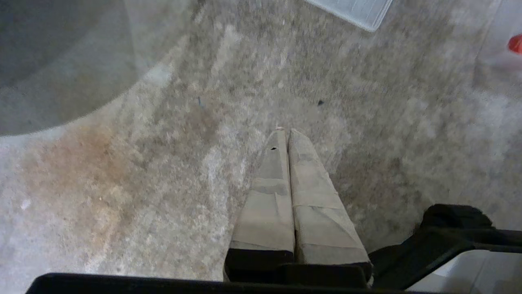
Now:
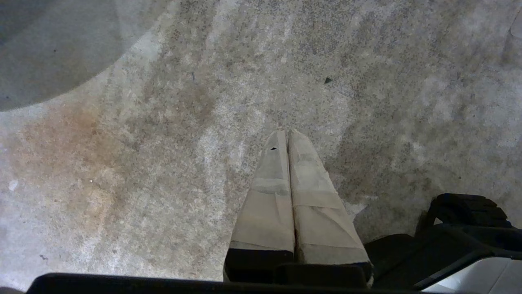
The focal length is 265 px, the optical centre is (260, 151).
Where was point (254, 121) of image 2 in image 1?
[255, 140]
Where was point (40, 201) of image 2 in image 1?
[50, 220]
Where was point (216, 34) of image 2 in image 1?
[220, 63]
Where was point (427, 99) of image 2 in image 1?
[412, 118]
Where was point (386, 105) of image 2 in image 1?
[374, 124]
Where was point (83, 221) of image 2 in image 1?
[90, 238]
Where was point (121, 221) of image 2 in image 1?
[127, 238]
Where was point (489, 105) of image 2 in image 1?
[468, 123]
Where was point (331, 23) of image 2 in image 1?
[321, 54]
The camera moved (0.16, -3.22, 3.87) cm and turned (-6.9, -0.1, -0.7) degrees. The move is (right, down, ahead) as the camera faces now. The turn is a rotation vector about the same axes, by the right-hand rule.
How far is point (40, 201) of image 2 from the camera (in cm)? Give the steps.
Same point in image 1: (50, 220)
Lens distortion: small
Without the rotation = (50, 220) rotated by (6.9, 0.1, 0.7) degrees = (55, 184)
Parallax in y = 184 - 201 = -17 px
Pixels from centre = 184 - 151 = 33 px
Depth = (focal length * move down - pixels from centre * move ahead) / parallax = (265 * (-3.22) - 33 * 3.87) / (-17) = (-853.3 - 127.71) / (-17) = -981.01 / (-17) = 57.7 cm
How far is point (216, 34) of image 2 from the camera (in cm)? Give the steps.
Same point in image 1: (220, 63)
Lens distortion: small
Without the rotation = (220, 63) rotated by (6.9, 0.1, 0.7) degrees = (220, 25)
Parallax in y = 25 - 34 = -9 px, too small to triangulate
Depth by eye ~ 49.0 cm
